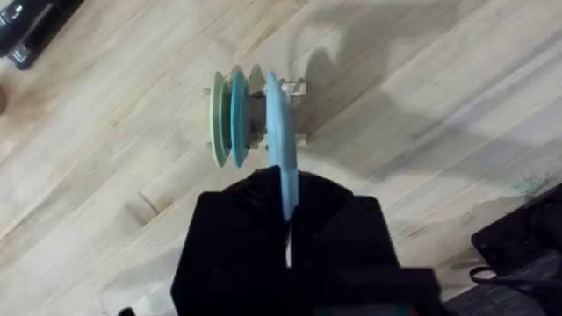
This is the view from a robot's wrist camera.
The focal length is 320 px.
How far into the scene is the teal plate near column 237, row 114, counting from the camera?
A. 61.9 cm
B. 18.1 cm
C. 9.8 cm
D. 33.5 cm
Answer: D. 33.5 cm
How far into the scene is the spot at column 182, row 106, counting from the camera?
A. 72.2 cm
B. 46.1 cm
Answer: B. 46.1 cm
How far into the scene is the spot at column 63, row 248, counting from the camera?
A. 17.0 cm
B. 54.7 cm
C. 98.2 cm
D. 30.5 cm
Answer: B. 54.7 cm
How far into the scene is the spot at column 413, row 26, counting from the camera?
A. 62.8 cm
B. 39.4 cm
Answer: B. 39.4 cm
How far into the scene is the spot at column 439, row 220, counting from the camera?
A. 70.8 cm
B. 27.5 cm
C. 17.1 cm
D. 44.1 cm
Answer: D. 44.1 cm
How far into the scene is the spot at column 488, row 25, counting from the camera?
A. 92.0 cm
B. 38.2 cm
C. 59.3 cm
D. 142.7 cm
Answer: B. 38.2 cm
